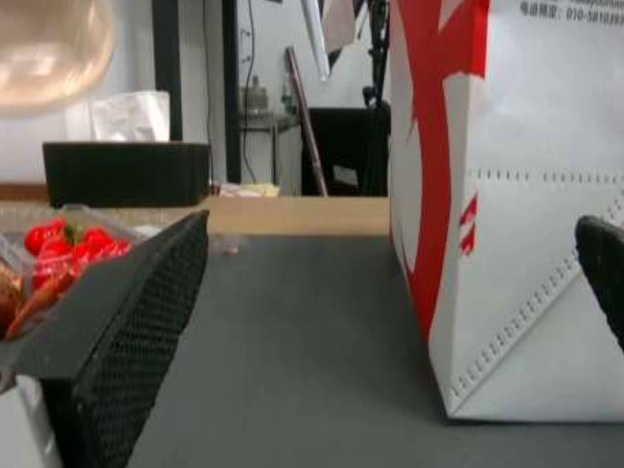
How far off is the point at (54, 463) from whoever took this picture in inches?
Answer:
Around 2.8 in
How far off is the point at (531, 128) from whoever took this picture in inches?
Answer:
Around 7.4 in
How far off is the point at (297, 168) from whoever took this picture in inches?
Answer:
Around 105.0 in
How far off is the point at (6, 340) from whoever took this picture in inches?
Answer:
Around 12.9 in
How far off is the point at (303, 175) from whoever took this picture in inches?
Answer:
Around 112.2 in
How far off is the point at (487, 298) from whoever took this picture in inches?
Answer:
Around 7.9 in
Range to the point at (533, 201) in inches?
Answer:
Around 7.6 in
What's the 3D distance the point at (303, 175) to the point at (297, 168) in inches?
Answer:
Around 7.3 in
